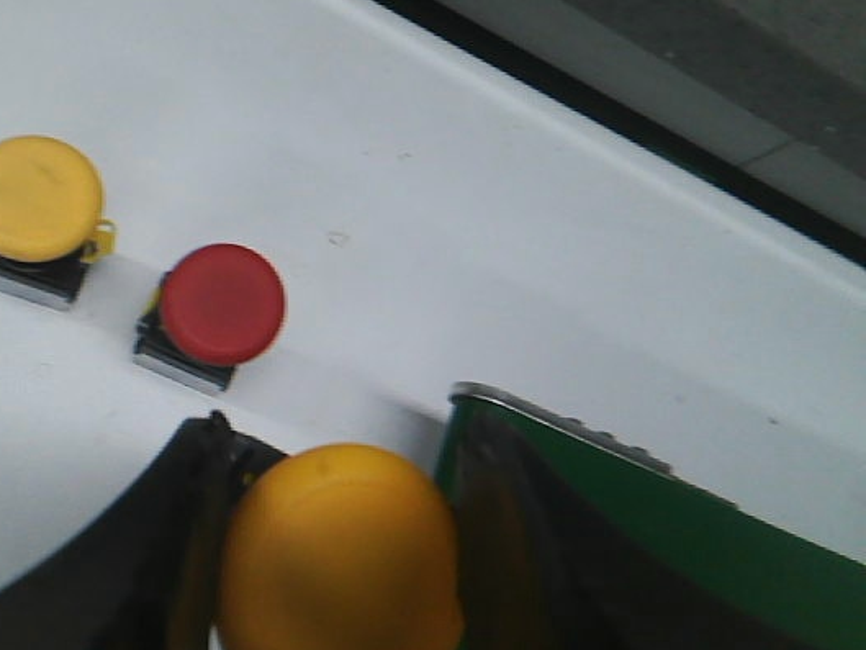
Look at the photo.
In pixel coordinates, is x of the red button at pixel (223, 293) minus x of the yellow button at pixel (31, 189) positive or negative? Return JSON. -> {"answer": "positive"}
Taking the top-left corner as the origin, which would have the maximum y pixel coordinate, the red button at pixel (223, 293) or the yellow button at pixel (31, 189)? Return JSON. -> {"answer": "the red button"}
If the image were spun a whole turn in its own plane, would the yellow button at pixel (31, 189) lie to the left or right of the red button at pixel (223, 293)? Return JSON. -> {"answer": "left"}
